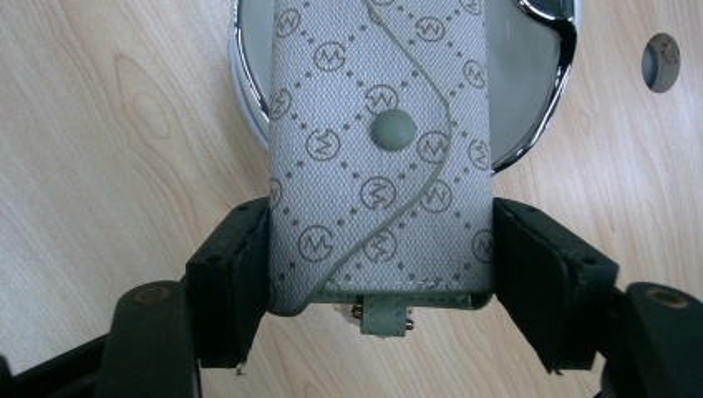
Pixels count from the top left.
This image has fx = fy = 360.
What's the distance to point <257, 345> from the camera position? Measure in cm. 21.6
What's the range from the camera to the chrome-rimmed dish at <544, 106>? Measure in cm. 13.7
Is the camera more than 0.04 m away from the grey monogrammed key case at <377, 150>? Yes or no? Yes.
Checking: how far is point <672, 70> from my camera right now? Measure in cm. 31.4
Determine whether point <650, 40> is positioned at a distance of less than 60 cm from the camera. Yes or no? Yes.
